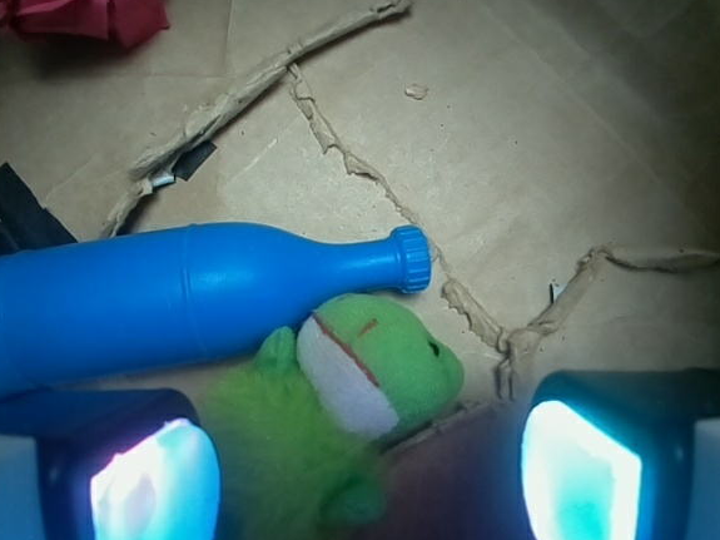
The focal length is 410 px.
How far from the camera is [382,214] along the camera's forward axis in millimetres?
119

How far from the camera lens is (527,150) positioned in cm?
11.7

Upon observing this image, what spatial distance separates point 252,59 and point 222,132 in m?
0.024

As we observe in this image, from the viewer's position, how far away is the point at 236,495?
8.3 cm

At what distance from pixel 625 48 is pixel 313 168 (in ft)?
0.310

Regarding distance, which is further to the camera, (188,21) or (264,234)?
(188,21)

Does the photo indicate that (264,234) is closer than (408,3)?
Yes

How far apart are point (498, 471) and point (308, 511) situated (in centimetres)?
5.3

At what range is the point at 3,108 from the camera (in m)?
0.121

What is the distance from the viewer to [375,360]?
0.084m

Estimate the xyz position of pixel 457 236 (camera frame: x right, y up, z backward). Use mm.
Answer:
(27, 9, -117)

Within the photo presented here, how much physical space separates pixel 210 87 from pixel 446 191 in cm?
7.6

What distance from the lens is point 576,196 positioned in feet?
0.378

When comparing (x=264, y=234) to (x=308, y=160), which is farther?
(x=308, y=160)

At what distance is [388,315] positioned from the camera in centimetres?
9.0

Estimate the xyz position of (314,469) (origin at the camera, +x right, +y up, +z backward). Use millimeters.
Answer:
(-9, -40, -83)

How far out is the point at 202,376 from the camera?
0.107m

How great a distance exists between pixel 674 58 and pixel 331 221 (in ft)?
0.344

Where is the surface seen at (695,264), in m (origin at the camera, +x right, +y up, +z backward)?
(0.092, 0.001, -0.109)

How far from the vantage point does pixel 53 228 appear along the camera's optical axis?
0.382 feet

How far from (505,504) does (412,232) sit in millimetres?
75
